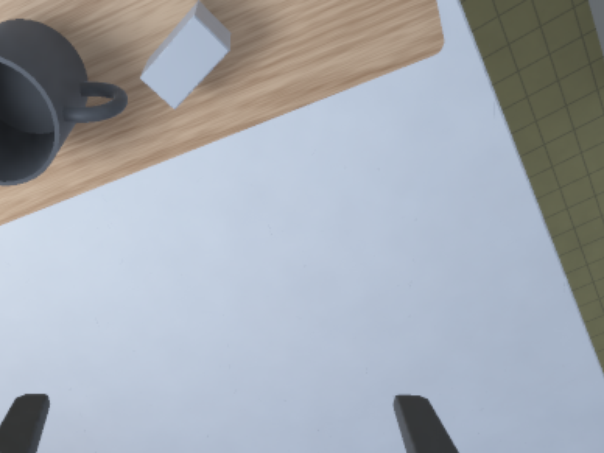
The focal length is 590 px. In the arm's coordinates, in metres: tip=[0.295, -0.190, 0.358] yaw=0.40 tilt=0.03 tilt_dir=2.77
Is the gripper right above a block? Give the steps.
Block: pixel (187, 55)
Spot straight below the gripper: (232, 37)
Error right in the image ≈ -0.028 m
Error up in the image ≈ 0.000 m
Image right, in the arm's axes = (cos(yaw), sin(yaw)) = (cos(0.40), sin(0.40)) = (0.921, 0.389)
Image up, in the arm's axes = (-sin(yaw), cos(yaw)) = (-0.389, 0.921)
Move = error right × image right + error up × image up = -0.028 × (0.921, 0.389) + 0.000 × (-0.389, 0.921) = (-0.026, -0.011) m
New position = tip + move = (0.295, -0.190) + (-0.026, -0.011) = (0.269, -0.201) m
Distance to move = √((-0.026)² + (-0.011)²) = 0.028 m
Lined up (within 0.02 m)? 0.028 ≥ 0.02, so no
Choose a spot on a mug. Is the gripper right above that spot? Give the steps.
Mug: pixel (5, 106)
Spot straight below the gripper: (232, 37)
Error right in the image ≈ -0.172 m
Error up in the image ≈ -0.050 m
Image right, in the arm's axes = (cos(yaw), sin(yaw)) = (cos(0.40), sin(0.40)) = (0.921, 0.389)
Image up, in the arm's axes = (-sin(yaw), cos(yaw)) = (-0.389, 0.921)
Move = error right × image right + error up × image up = -0.172 × (0.921, 0.389) + (-0.050) × (-0.389, 0.921) = (-0.139, -0.113) m
New position = tip + move = (0.295, -0.190) + (-0.139, -0.113) = (0.156, -0.303) m
Distance to move = √((-0.139)² + (-0.113)²) = 0.179 m
Lined up (within 0.02 m)? 0.179 ≥ 0.02, so no
